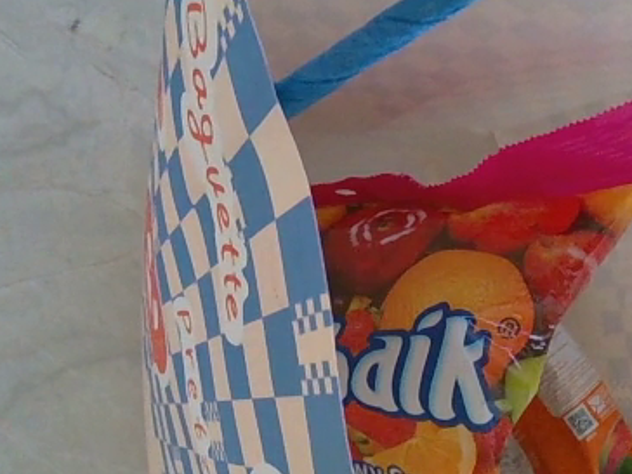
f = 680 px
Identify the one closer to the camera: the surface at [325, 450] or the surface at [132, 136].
surface at [325, 450]
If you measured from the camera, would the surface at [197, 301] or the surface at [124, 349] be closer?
surface at [197, 301]
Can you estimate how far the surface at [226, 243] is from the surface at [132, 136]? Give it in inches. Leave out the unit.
10.0
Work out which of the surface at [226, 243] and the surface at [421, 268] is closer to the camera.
surface at [226, 243]
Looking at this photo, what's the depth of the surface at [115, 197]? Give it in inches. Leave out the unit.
13.7
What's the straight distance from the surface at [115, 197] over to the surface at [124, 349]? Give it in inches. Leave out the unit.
3.0
